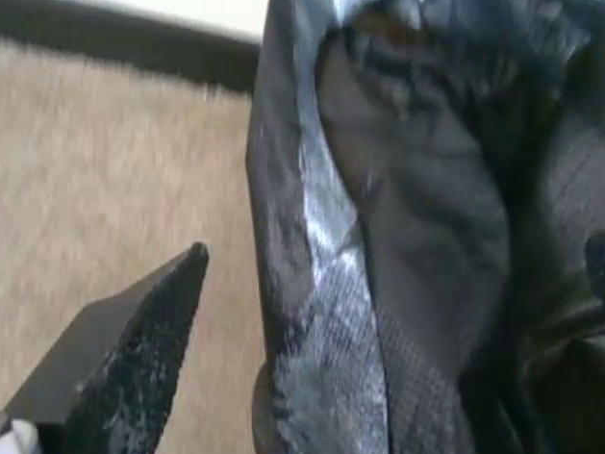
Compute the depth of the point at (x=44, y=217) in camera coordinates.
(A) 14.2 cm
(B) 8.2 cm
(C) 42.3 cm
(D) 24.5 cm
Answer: C
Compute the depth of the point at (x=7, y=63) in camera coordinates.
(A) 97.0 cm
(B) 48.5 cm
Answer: B
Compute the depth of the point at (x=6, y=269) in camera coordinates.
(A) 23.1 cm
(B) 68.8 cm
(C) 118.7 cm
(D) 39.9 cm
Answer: D
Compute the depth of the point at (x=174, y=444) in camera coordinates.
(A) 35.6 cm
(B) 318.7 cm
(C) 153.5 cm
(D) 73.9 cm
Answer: A
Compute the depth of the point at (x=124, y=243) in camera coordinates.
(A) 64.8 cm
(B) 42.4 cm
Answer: B
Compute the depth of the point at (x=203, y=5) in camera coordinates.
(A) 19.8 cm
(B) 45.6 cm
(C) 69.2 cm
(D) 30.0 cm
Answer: B
